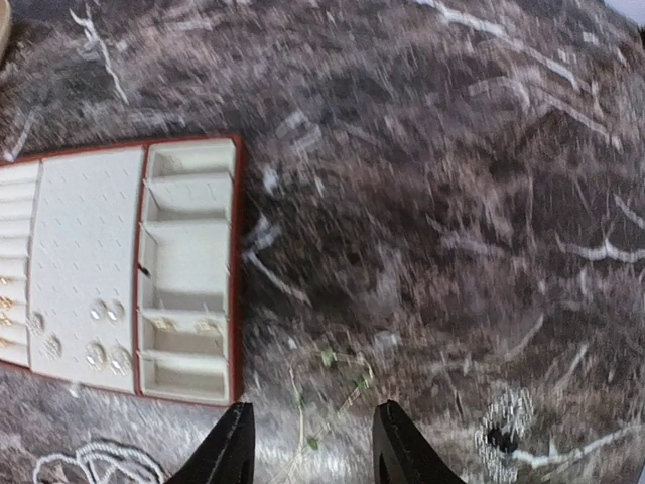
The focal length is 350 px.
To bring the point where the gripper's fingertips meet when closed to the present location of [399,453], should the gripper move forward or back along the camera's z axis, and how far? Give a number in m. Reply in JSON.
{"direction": "back", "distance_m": 0.025}

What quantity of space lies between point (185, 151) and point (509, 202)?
212 millimetres

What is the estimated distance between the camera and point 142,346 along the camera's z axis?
0.17 meters

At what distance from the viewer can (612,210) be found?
8.25 inches

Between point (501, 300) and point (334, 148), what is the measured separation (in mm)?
147

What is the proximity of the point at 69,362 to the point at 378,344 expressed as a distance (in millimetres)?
195

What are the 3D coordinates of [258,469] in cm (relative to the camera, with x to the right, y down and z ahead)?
(-3.5, 14.4, 18.6)

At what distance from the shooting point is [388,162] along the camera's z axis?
212 mm

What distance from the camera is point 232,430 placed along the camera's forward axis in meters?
0.08

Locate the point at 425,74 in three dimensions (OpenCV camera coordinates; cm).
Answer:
(8.2, -12.2, 22.2)

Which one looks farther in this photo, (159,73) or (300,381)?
(159,73)

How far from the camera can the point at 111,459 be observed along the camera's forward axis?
0.600 feet

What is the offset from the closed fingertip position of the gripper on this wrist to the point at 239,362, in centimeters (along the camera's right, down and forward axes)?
(-4.3, 1.7, 9.4)

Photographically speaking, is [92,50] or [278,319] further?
[92,50]

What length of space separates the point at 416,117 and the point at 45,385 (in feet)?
1.09

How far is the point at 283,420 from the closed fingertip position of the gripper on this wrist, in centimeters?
11.4

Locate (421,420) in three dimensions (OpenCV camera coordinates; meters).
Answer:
(0.068, 0.112, 0.190)

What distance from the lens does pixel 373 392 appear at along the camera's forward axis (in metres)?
0.19

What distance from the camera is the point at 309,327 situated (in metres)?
0.20

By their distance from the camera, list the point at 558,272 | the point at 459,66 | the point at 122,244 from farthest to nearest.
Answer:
1. the point at 459,66
2. the point at 558,272
3. the point at 122,244

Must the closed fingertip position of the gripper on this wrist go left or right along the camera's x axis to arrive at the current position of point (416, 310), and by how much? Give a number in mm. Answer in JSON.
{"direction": "right", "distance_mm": 62}

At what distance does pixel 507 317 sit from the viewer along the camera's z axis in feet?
0.65

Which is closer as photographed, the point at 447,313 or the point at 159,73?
the point at 447,313

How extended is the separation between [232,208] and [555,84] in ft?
0.92

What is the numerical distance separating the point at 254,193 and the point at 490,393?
0.660 ft

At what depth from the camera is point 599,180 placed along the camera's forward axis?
0.698ft

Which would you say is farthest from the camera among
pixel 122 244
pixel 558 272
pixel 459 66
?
pixel 459 66
